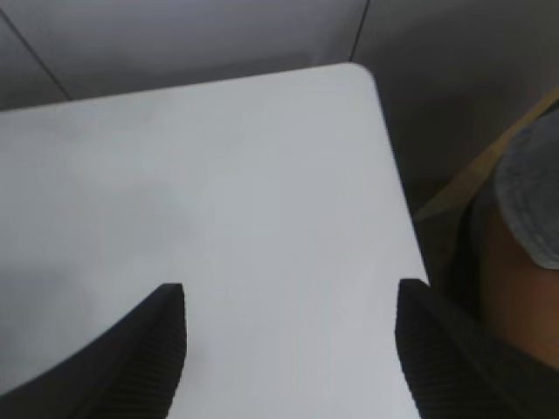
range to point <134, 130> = 0.601 metres
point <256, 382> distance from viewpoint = 0.485 metres
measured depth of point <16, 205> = 0.559 metres
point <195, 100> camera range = 0.624 metres
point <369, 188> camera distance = 0.577 metres
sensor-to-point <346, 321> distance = 0.513 metres
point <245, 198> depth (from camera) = 0.567 metres
